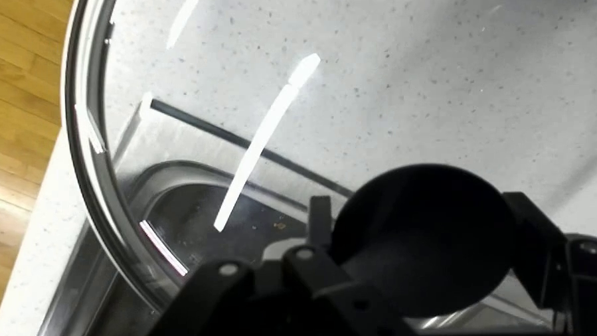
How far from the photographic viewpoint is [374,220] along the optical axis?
0.148 m

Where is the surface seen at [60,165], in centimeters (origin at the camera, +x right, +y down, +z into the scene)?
(-18.1, -0.2, 38.1)

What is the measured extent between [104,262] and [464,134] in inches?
12.74

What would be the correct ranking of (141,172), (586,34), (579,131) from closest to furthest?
1. (586,34)
2. (579,131)
3. (141,172)

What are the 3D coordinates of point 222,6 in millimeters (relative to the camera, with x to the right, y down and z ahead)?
(-47, -100, 306)

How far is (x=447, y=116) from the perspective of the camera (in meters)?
0.339

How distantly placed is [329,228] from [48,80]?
1.349 meters

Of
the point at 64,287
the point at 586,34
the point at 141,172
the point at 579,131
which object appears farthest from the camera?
the point at 64,287

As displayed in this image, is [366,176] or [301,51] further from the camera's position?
[366,176]

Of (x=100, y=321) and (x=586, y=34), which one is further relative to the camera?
(x=100, y=321)

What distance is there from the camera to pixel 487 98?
32.9cm

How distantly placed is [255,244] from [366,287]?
0.324 metres

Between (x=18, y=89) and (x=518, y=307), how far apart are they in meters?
1.330

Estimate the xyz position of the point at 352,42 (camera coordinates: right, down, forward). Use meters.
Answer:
(0.036, -0.081, 0.313)

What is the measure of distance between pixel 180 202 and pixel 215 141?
0.217 feet

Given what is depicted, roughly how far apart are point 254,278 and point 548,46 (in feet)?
0.913

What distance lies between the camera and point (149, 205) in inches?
15.63

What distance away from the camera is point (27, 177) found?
1.485 m

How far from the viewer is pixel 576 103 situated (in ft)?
1.077

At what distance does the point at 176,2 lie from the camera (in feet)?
1.004

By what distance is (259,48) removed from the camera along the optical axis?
31.9 centimetres

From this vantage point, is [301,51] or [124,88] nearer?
[301,51]

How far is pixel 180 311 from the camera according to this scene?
0.331 ft
